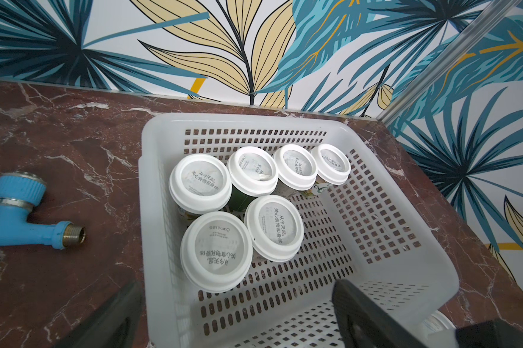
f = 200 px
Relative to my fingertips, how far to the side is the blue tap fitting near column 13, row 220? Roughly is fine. left by 23 cm
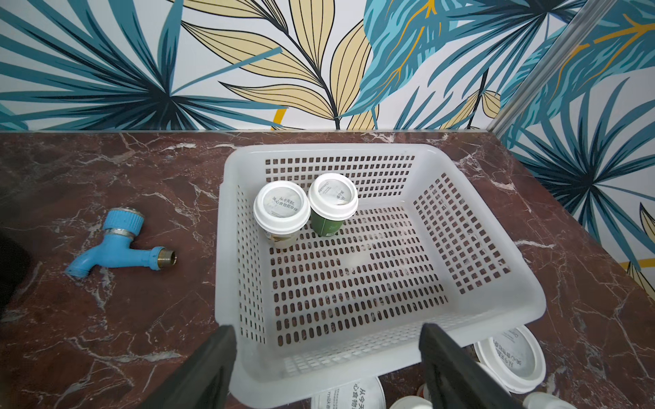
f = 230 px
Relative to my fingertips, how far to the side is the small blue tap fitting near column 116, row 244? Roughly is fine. left by 26 cm
